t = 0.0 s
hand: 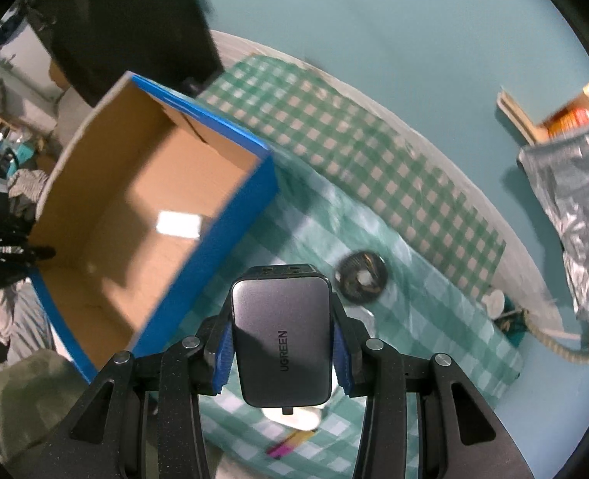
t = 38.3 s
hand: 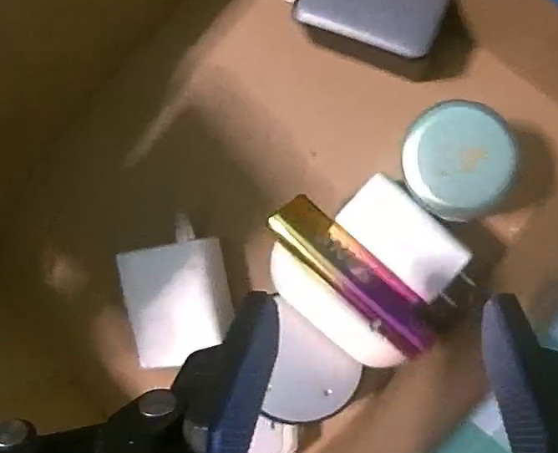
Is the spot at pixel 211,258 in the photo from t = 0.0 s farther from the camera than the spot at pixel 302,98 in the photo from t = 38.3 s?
No.
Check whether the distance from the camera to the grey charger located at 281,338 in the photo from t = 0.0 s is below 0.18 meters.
Yes.
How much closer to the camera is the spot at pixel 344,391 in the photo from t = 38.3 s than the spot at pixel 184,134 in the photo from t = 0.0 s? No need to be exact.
0.08 meters.
